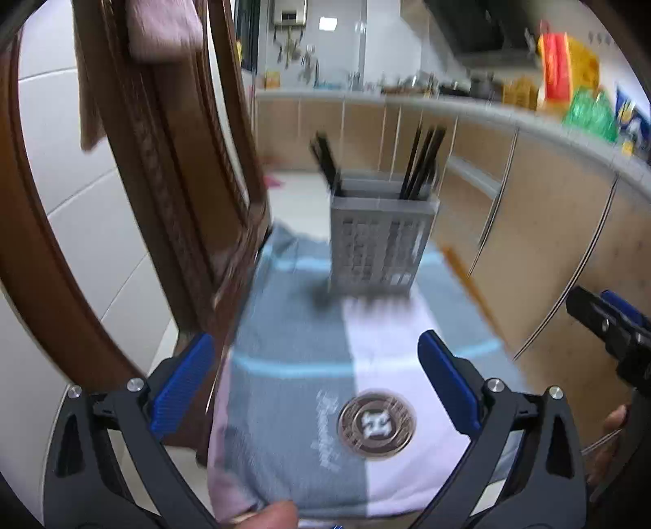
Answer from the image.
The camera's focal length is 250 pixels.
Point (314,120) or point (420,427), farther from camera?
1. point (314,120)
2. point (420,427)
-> 1
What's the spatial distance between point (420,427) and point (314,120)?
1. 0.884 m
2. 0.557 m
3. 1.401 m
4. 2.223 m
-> 4
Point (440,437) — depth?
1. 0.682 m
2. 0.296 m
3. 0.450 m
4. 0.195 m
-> 4
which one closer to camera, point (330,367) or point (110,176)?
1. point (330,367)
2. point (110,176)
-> 1
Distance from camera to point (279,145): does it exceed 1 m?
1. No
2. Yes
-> 2
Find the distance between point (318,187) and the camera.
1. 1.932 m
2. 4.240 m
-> 1
